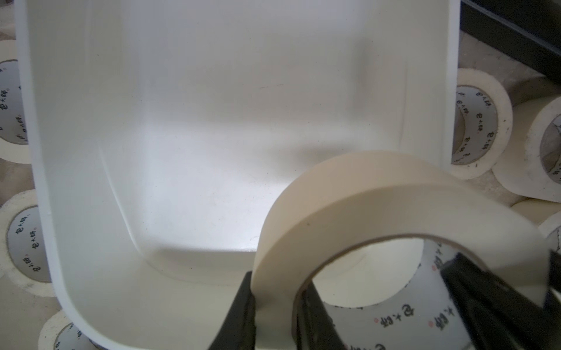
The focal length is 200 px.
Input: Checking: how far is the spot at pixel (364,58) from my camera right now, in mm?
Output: ~236 millimeters.
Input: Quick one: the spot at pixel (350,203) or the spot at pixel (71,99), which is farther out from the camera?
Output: The spot at pixel (71,99).
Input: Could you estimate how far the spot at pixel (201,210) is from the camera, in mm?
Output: ~244 millimeters.
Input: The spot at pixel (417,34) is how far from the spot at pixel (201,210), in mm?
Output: ~282 millimeters.
